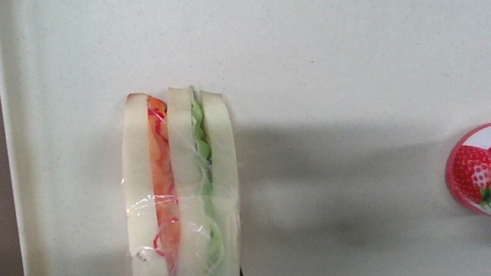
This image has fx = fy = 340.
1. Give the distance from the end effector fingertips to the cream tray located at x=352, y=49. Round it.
roughly 13 cm
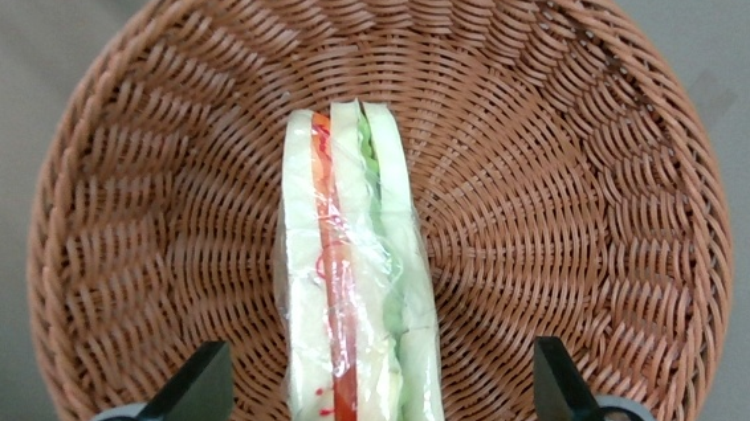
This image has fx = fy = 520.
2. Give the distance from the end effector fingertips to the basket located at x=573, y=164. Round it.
roughly 14 cm
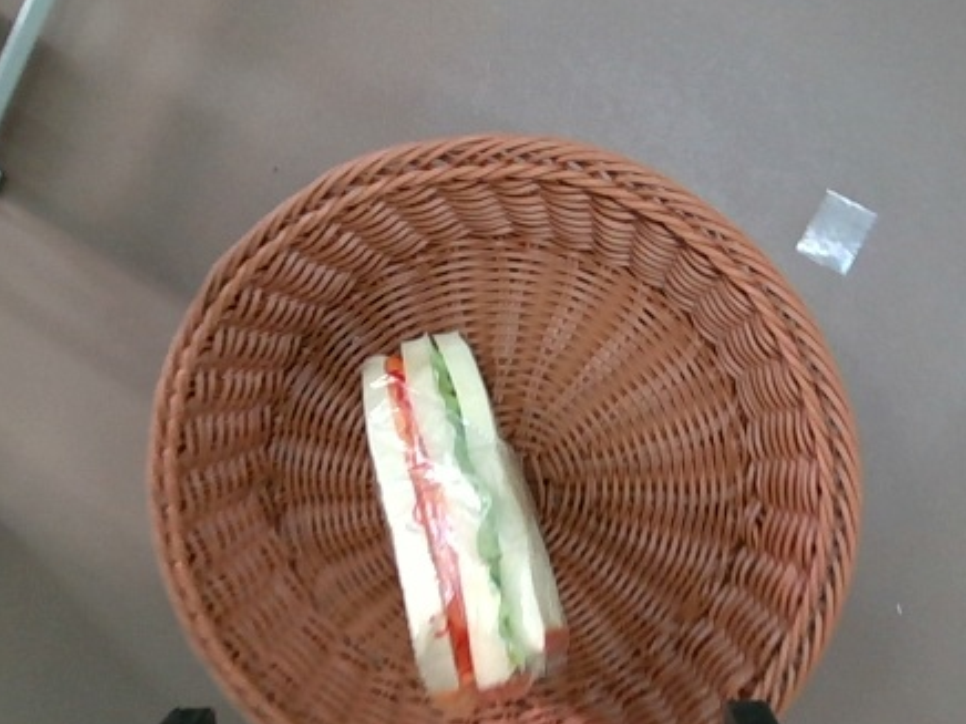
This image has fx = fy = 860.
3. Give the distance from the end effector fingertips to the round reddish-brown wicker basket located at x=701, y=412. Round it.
roughly 24 cm
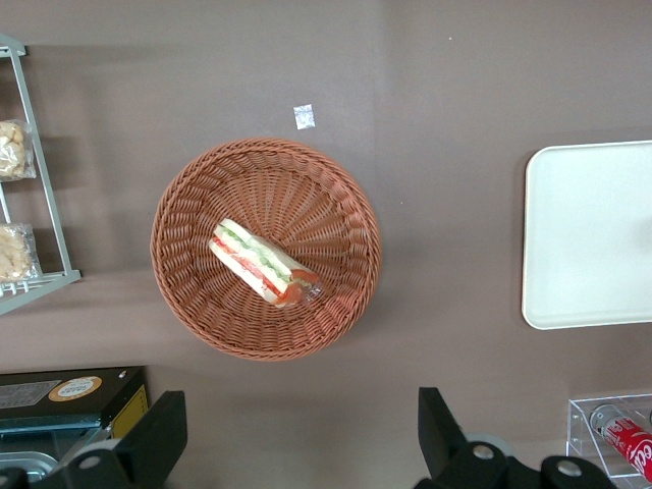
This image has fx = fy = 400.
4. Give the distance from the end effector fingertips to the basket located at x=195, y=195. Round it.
roughly 41 cm
